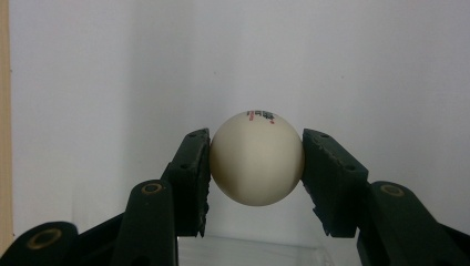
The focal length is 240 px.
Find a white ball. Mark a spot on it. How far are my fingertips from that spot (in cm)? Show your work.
Where the fingertips would meet: at (255, 149), depth ≈ 11.4 cm
White ball: at (256, 150), depth ≈ 7.6 cm
Ahead = object depth - fingertip depth = 7.6 - 11.4 = -3.8 cm
Right of the fingertips ≈ -0.3 cm
Down from the fingertips ≈ -0.2 cm
Distance = sqrt(ahead^2 + right^2 + down^2) = sqrt((-3.8)^2 + (-0.3)^2 + (-0.2)^2) = 3.8 cm
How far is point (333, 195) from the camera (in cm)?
6.9
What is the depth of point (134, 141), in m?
0.270
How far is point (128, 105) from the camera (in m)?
0.268
